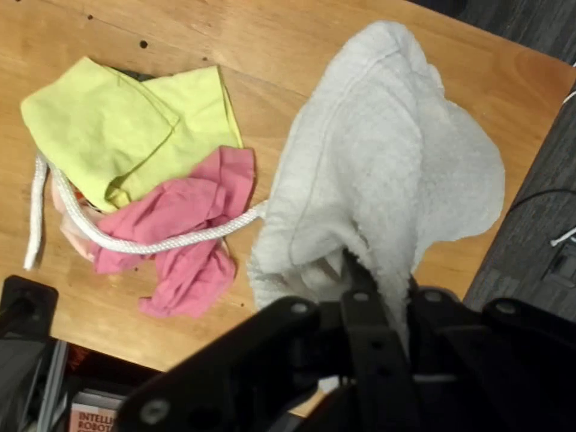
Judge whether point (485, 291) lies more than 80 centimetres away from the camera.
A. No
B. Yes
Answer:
B
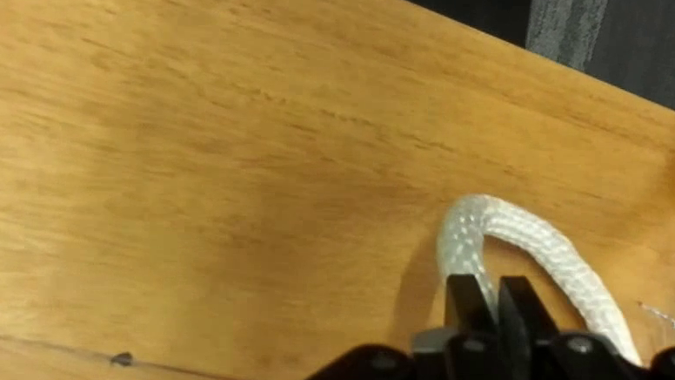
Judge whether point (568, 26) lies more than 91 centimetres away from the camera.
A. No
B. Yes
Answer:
B
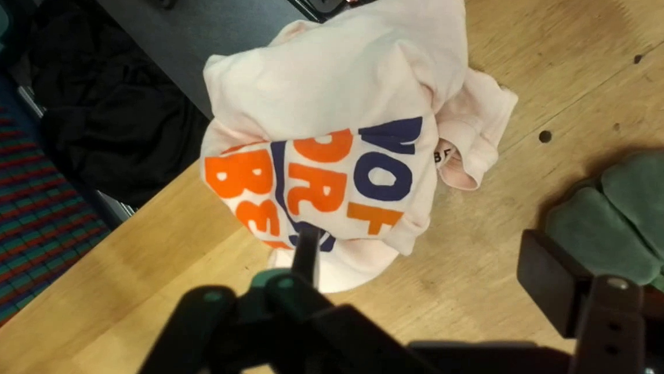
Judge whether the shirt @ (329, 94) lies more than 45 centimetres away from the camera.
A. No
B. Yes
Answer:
A
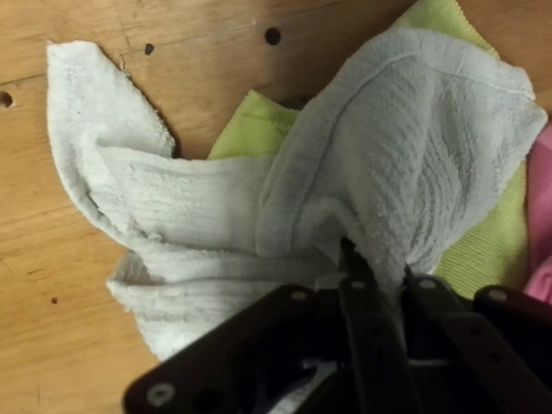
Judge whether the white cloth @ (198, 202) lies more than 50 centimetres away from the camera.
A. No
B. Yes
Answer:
A
